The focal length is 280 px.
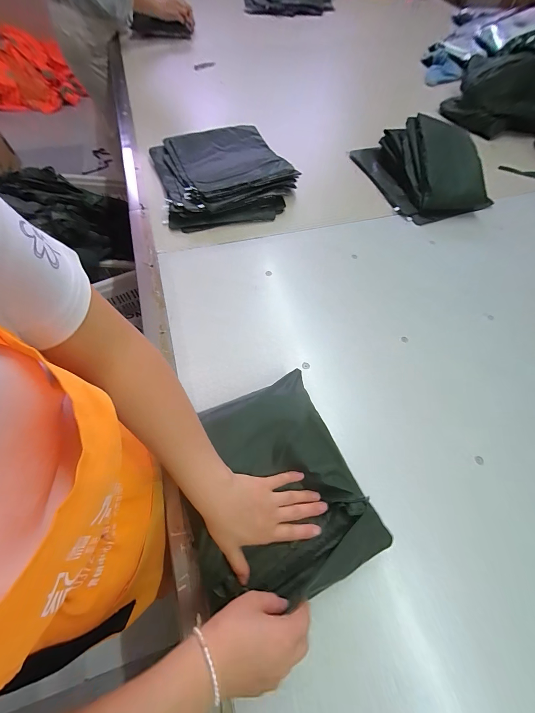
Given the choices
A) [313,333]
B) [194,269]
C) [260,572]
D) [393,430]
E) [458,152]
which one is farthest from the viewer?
[458,152]

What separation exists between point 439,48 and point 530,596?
6.190 feet

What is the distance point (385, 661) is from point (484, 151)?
4.479ft

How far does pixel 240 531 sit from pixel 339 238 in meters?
0.636

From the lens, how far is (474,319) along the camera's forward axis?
0.588 m

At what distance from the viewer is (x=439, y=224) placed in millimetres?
739

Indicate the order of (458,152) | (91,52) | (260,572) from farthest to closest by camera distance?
(91,52), (458,152), (260,572)

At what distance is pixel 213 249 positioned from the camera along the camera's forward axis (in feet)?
2.140

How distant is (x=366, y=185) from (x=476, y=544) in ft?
2.936

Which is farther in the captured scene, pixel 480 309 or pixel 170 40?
pixel 170 40

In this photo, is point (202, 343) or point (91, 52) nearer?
point (202, 343)

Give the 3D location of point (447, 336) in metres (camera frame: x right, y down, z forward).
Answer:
(0.375, -0.041, 0.572)

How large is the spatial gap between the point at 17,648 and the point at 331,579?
0.323 metres

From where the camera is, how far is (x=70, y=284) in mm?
225

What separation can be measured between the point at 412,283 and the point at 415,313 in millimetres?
83

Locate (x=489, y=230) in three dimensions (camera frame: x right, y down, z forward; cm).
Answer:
(58.0, -32.8, 71.9)

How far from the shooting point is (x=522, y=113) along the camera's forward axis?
98.2cm

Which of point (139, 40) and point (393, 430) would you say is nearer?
point (393, 430)

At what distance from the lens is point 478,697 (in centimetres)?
33.3

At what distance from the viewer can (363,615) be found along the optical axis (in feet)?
1.226

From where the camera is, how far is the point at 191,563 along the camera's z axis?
1.256 ft

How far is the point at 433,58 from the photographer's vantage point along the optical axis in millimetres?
1222

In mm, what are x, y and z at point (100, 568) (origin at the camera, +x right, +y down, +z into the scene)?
(-173, 220, 285)
